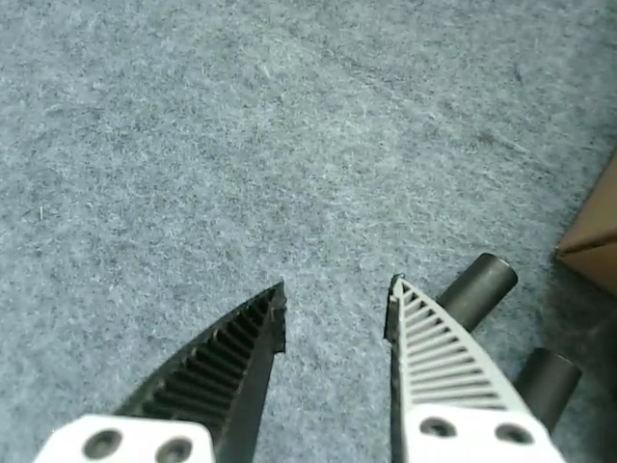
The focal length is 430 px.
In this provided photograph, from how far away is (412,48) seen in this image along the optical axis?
0.213 meters

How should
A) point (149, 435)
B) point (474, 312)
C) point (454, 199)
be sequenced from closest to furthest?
point (149, 435), point (474, 312), point (454, 199)

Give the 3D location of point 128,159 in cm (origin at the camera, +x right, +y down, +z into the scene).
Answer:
(-8.3, -3.3, 20.2)

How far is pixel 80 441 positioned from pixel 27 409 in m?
0.133

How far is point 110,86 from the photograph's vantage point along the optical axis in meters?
0.212

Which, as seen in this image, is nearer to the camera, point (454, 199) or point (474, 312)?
point (474, 312)

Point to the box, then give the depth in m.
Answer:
[593,232], 0.161 m

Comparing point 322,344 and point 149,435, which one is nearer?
point 149,435

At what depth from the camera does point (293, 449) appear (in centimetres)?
17.0

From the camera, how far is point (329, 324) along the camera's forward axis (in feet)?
0.595

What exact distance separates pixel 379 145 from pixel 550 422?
0.129 metres

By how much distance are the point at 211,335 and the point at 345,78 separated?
150 millimetres

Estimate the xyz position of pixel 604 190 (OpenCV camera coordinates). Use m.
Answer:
(0.121, -0.017, 0.177)

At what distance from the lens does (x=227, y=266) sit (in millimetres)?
188

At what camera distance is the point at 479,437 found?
7.3cm

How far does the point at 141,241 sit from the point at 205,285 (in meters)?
0.035

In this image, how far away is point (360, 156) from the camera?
0.200m

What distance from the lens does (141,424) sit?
0.076 metres
